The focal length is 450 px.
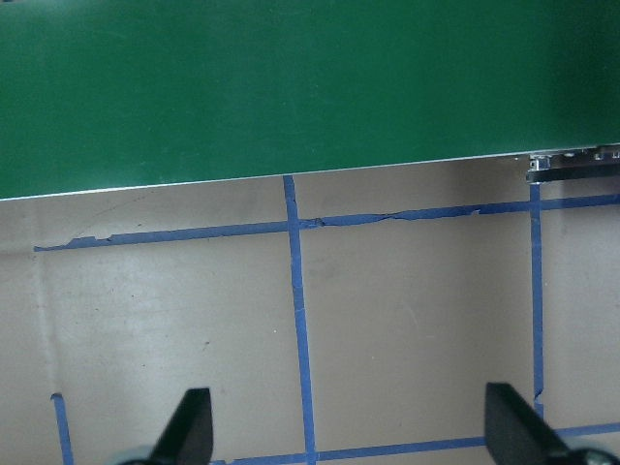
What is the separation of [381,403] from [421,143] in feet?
0.87

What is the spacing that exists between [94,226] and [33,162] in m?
0.09

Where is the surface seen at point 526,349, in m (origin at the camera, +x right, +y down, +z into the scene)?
(0.218, 0.118, 0.457)

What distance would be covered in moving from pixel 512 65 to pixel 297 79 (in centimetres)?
16.9

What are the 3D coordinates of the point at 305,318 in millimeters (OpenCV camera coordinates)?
(-6, 85, 446)

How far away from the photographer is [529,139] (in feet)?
1.18

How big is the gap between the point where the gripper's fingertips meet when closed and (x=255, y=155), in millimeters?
235

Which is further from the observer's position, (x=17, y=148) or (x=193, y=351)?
(x=193, y=351)

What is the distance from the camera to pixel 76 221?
426 millimetres

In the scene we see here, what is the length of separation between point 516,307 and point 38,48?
18.98 inches

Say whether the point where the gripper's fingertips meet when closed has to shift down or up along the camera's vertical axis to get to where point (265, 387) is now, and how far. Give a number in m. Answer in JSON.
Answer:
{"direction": "down", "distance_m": 0.098}

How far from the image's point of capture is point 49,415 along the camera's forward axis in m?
0.45

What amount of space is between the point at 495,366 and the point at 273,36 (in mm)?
377

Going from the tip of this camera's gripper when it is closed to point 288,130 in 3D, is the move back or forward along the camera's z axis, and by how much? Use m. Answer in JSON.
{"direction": "forward", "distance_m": 0.194}

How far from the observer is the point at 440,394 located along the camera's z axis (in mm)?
460

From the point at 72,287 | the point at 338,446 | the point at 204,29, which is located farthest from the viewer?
the point at 338,446

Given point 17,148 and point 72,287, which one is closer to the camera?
point 17,148

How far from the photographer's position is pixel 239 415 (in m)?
0.46

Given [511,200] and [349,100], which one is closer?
[349,100]

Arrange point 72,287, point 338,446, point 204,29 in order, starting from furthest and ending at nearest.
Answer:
point 338,446 → point 72,287 → point 204,29

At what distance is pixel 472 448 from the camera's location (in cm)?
46.8

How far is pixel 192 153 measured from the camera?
35.5 cm

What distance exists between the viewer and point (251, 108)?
1.157 feet

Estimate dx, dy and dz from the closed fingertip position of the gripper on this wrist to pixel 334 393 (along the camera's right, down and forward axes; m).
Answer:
(0.011, 0.105, 0.296)

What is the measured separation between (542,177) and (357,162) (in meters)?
0.17

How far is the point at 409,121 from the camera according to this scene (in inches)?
13.97

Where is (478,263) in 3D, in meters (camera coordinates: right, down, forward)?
(0.164, 0.031, 0.444)
